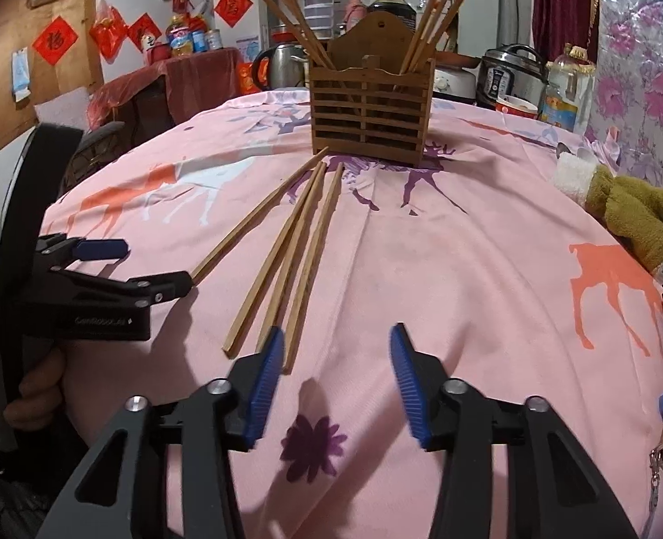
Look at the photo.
The estimated depth of the spot at (445, 53) from the camera is 26 inches.
The depth of the spot at (326, 250) is 8 inches.
Measured in 3D, the distance from the spot at (326, 250) to the spot at (310, 230) is 1 inch.
